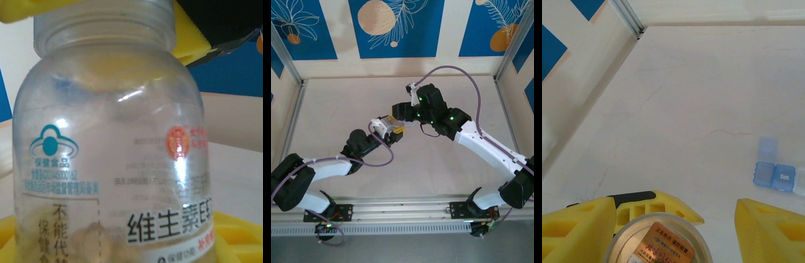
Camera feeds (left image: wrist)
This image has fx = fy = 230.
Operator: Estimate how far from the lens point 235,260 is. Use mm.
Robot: 55 mm or so.
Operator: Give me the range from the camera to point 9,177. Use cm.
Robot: 52.1 cm or so.
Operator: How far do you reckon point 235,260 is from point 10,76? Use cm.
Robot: Estimated: 58.2 cm.
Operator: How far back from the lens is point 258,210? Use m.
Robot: Point 258,210 sits about 0.402 m away.
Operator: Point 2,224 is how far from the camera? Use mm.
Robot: 67 mm.
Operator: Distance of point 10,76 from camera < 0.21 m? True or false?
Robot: false
